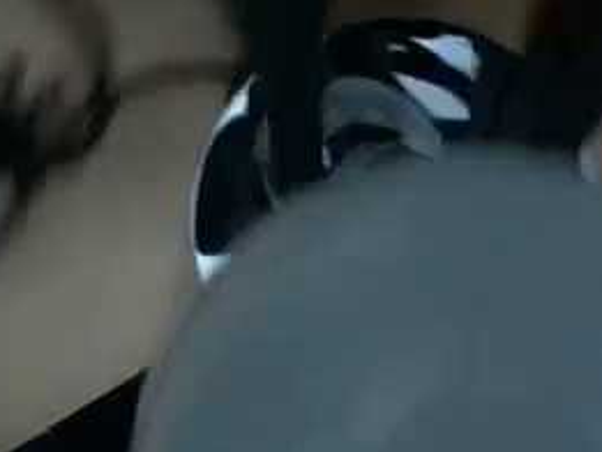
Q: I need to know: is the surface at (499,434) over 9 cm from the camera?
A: No
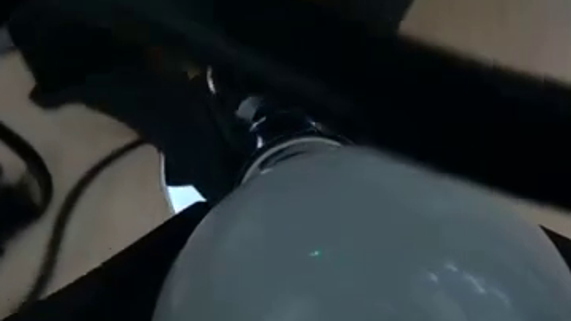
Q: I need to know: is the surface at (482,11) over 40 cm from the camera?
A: No
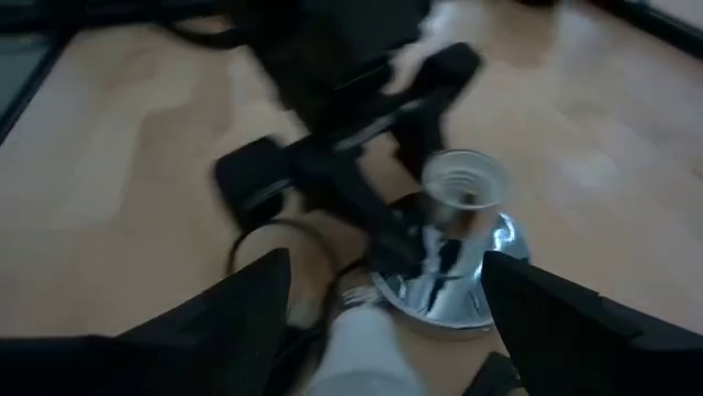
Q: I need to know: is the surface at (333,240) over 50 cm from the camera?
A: No
